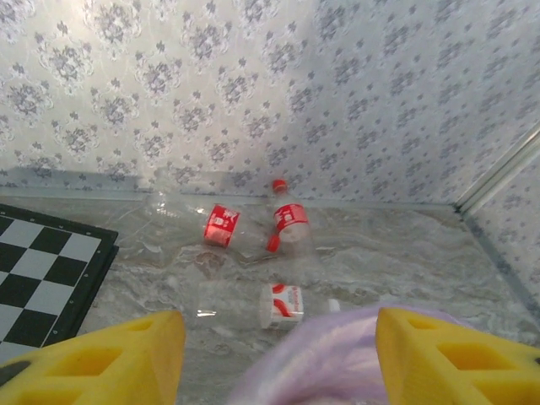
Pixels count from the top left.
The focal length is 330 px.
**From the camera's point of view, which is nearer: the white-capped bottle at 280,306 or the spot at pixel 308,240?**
The white-capped bottle at 280,306, I think.

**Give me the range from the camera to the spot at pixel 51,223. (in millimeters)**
About 483mm.

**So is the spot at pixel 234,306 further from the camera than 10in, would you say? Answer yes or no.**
yes

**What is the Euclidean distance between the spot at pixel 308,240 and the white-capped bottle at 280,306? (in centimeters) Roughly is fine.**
Around 17cm.

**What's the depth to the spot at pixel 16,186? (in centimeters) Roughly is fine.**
Close to 56cm.

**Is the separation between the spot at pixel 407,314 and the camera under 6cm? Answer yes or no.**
no

